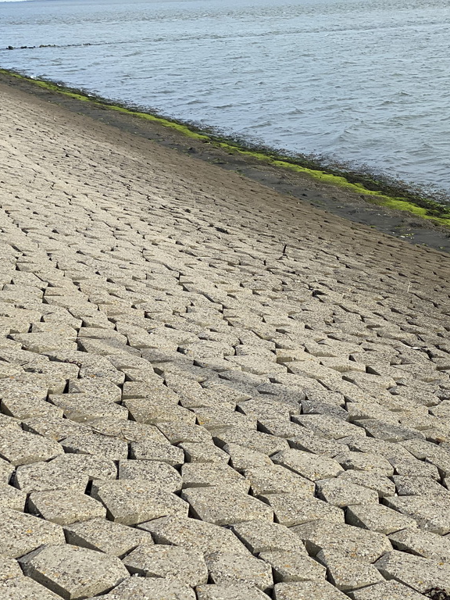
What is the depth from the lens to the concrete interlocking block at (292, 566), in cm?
330.7
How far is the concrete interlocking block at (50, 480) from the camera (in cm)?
361.7
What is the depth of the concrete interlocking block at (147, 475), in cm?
386.3
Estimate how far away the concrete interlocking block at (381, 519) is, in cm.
382.4
